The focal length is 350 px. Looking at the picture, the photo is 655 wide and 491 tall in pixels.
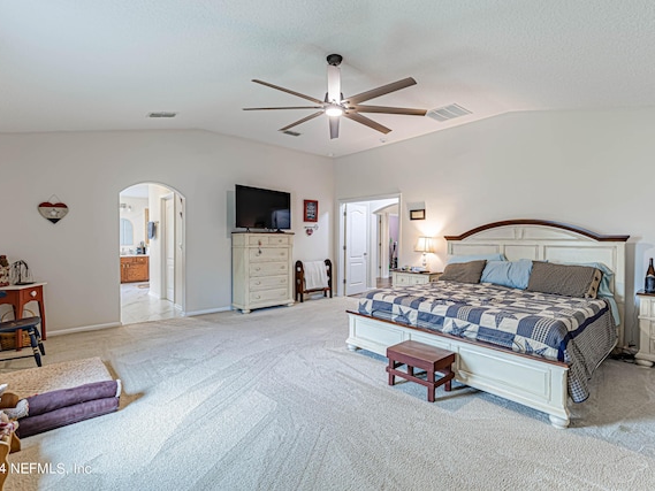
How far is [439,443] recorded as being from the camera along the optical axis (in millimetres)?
2226

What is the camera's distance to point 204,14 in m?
2.38

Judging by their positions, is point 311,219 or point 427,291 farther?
point 311,219

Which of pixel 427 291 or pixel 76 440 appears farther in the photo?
pixel 427 291

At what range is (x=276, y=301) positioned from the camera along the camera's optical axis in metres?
6.24

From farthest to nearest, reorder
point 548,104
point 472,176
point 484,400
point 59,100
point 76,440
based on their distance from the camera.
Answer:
point 472,176
point 548,104
point 59,100
point 484,400
point 76,440

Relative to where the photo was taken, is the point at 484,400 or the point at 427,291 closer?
the point at 484,400

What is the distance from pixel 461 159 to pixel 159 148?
466 centimetres

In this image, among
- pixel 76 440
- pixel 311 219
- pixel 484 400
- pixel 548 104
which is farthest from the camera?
pixel 311 219

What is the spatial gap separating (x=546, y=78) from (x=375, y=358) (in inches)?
129

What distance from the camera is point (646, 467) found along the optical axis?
1976 mm

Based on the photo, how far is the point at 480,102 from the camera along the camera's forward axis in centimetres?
442

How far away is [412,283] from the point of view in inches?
222

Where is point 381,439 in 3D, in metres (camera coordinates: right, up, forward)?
(0.35, -1.26, 2.27)

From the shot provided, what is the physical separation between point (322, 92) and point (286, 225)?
9.88 ft

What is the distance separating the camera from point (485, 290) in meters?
4.09

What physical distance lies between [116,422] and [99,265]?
3.12m

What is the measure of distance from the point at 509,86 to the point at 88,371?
499cm

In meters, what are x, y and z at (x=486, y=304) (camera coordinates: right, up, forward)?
(1.47, -0.54, 3.22)

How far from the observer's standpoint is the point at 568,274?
386 cm

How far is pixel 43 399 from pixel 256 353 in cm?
185

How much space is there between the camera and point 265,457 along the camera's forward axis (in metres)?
2.10

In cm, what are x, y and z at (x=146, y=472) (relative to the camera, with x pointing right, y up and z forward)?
(-101, -127, 198)
